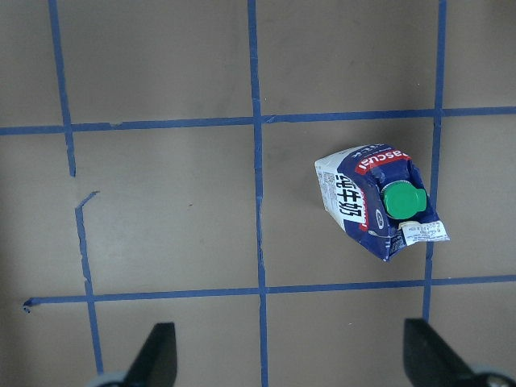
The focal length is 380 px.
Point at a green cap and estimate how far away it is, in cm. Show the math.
Pixel: (404, 199)
Endpoints: (383, 199), (426, 199)
Apparent size = 426 - 383 = 43 px
Actual size ≈ 3.5 cm
Distance = focal length × actual size / apparent size = 380 × 3.5 / 43 = 30.9 cm
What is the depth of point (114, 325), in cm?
53.8
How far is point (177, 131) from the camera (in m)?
0.49
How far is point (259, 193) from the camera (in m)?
0.51
